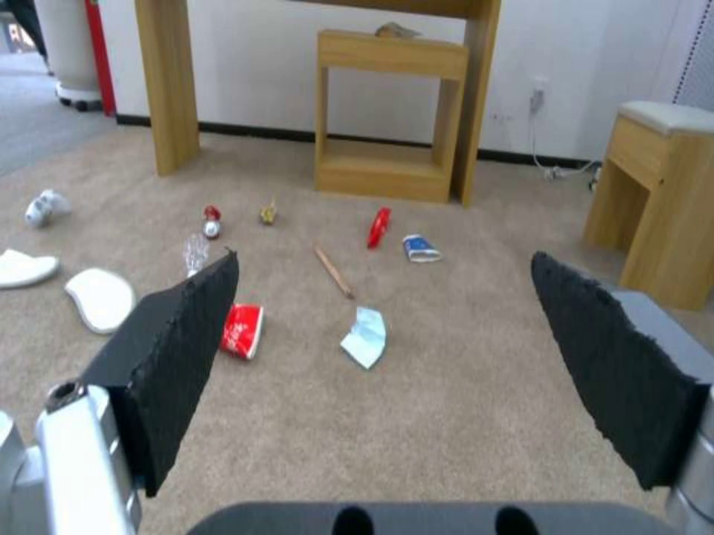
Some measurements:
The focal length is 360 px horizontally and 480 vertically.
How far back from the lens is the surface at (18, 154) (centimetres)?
161.3 centimetres.
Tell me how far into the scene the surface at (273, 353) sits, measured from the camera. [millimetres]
812 millimetres.
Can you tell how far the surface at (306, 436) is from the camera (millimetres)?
661 millimetres.
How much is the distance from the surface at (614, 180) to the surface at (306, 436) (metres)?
1.287 metres.
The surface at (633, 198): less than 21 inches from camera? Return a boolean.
False
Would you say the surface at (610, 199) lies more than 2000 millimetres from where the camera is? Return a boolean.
False
